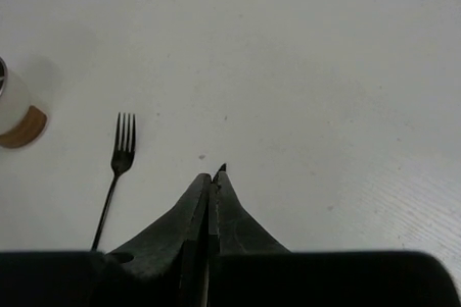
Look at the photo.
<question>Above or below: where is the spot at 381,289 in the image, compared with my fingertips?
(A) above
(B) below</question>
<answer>(B) below</answer>
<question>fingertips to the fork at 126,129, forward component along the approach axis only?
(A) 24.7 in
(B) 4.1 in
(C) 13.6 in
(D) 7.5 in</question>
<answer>(D) 7.5 in</answer>
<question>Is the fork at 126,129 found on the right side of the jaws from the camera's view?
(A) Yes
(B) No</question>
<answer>(B) No</answer>
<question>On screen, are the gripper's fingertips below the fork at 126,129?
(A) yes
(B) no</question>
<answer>(A) yes</answer>
